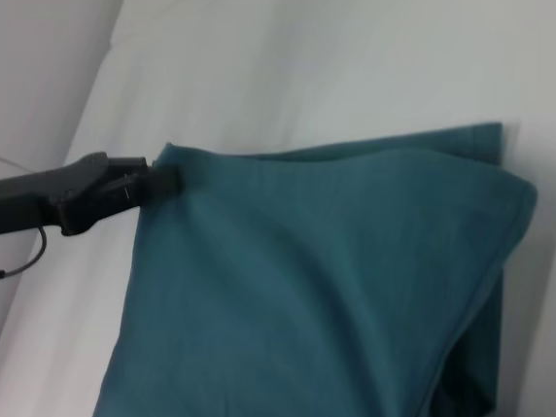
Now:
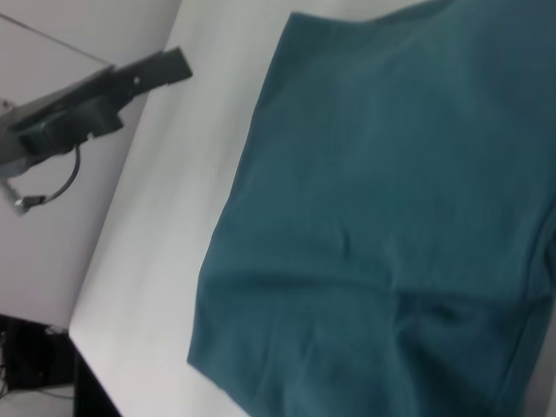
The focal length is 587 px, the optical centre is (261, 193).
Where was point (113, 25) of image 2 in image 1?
[14, 123]
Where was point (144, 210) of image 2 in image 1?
[43, 323]
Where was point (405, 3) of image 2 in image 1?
[299, 138]
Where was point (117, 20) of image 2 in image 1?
[18, 118]
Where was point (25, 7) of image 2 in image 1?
out of view
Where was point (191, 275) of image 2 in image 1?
[90, 407]
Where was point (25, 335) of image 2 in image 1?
out of view
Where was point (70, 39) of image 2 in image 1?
out of view
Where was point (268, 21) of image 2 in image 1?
[172, 134]
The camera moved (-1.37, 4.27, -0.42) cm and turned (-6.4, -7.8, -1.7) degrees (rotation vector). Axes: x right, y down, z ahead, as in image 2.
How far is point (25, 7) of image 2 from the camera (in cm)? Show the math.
Match in image 1: out of view, so can't triangulate
Estimated depth ≈ 85.0 cm
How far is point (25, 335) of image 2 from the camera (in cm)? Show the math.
Match in image 1: out of view, so can't triangulate
Estimated depth ≈ 179.7 cm
